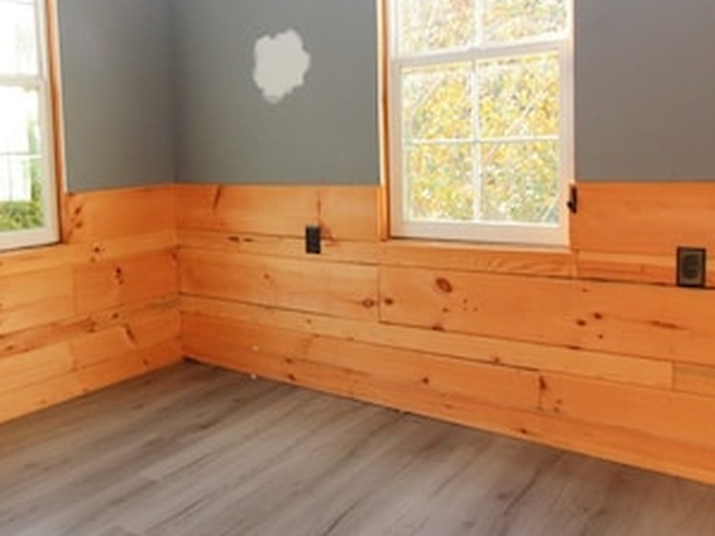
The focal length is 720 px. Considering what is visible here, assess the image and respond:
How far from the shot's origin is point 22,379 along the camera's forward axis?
2.95 metres

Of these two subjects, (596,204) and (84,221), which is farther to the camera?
(84,221)

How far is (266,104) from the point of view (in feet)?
10.8

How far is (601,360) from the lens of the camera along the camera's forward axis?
8.67 ft

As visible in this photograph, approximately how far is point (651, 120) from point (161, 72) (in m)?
2.29

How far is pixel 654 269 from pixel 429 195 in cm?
89

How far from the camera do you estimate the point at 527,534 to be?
2181 mm

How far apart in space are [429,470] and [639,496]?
2.11 feet

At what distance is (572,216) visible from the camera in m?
2.62

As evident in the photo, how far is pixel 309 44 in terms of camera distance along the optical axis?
3104 millimetres

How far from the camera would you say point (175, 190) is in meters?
3.68

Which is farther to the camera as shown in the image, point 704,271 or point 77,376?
point 77,376

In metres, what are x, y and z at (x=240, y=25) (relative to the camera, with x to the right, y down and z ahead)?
(-0.56, -1.16, 3.29)

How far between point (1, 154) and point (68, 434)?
3.96 ft

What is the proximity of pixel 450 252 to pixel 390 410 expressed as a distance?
74cm

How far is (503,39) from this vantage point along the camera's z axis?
2.73 meters

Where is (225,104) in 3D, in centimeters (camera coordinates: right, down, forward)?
(-65, -81, 341)

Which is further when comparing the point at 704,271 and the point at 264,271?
the point at 264,271

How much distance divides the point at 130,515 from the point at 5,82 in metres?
1.84

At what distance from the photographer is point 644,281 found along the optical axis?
8.34ft

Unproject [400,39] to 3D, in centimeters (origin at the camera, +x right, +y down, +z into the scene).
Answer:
(17, -95, 297)
